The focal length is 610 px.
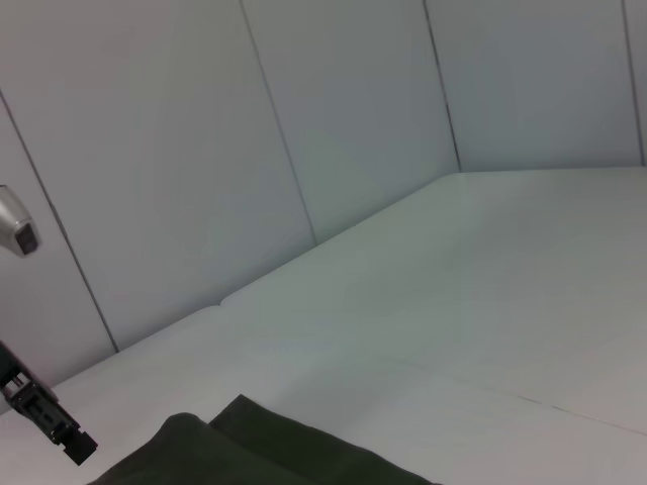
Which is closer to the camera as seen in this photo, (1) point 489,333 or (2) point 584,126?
(1) point 489,333

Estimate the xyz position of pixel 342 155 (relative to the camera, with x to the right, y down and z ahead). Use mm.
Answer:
(23, -162, 1104)

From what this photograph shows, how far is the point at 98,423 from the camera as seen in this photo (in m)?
0.691

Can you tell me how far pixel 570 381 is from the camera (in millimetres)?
519

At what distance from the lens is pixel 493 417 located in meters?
0.502

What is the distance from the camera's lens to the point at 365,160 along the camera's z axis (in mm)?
1138

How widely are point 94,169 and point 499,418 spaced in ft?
2.068

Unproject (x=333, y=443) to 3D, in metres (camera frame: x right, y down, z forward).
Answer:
(0.003, 0.170, 0.527)

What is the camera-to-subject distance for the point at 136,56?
870 millimetres

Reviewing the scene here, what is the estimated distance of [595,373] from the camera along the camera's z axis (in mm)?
519

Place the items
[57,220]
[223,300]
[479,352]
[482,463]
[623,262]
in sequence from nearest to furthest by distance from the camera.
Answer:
[482,463] → [479,352] → [623,262] → [57,220] → [223,300]

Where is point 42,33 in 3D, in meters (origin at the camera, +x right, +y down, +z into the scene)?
(-0.368, -0.272, 0.796)

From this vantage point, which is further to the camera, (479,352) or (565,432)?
(479,352)

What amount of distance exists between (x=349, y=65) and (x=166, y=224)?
1.438 ft

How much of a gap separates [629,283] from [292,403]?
0.371 meters

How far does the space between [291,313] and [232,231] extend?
223 mm

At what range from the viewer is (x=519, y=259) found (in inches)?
30.74

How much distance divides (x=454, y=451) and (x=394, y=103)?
2.656 ft

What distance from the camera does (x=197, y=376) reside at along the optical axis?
732mm

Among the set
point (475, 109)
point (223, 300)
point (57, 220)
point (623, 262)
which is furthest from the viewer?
point (475, 109)

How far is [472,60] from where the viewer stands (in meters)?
1.145

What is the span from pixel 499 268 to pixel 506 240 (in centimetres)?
9.0

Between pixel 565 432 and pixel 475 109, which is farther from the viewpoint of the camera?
pixel 475 109
